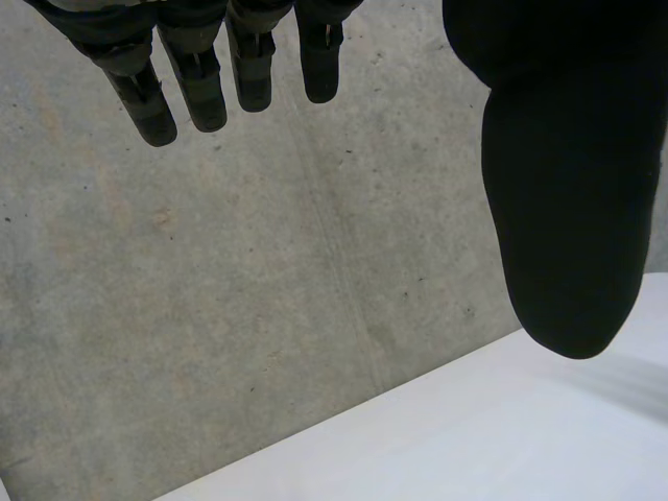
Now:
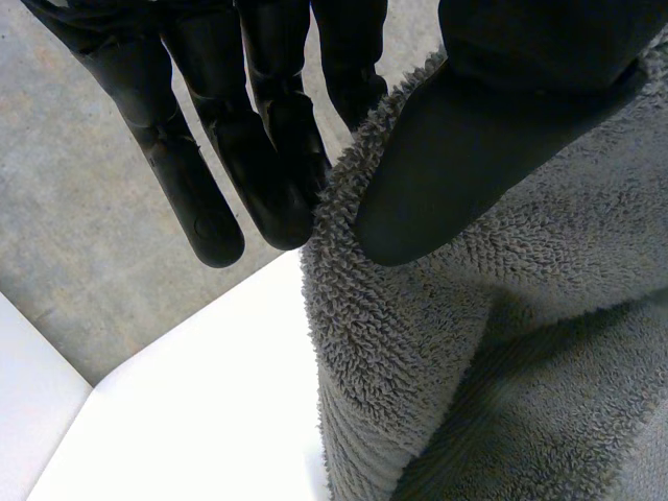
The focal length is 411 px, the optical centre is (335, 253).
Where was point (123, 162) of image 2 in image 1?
[155, 318]
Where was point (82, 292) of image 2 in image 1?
[68, 444]
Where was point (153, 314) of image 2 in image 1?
[135, 480]
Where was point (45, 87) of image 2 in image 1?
[106, 237]
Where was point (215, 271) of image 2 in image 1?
[213, 446]
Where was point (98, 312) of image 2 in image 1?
[76, 469]
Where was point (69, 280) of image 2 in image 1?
[58, 428]
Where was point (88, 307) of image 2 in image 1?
[67, 461]
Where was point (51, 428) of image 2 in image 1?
out of view
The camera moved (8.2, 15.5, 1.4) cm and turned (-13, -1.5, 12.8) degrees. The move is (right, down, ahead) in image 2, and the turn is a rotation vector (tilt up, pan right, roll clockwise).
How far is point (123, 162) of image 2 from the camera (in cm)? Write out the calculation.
Match in image 1: (155, 318)
Lens distortion: small
With the camera's turn undone = (155, 318) rotated by (13, 1.5, -12.8) degrees = (179, 261)
Shift in y = 261 - 162 = 99 px
Pixels from centre = 261 - 253 = 8 px
Depth = (focal length * move down - pixels from centre * move ahead) / shift = (411 * 15.5 - 8 * 1.4) / 99 = (6370.5 - 11.2) / 99 = 6359.3 / 99 = 64.2 cm
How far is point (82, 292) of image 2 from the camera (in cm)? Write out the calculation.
Match in image 1: (68, 444)
Lens distortion: small
With the camera's turn undone = (68, 444) rotated by (13, 1.5, -12.8) degrees = (139, 385)
Shift in y = 385 - 292 = 93 px
Pixels from centre = 385 - 253 = 132 px
Depth = (focal length * move down - pixels from centre * move ahead) / shift = (411 * 15.5 - 132 * 1.4) / 93 = (6370.5 - 184.8) / 93 = 6185.7 / 93 = 66.5 cm
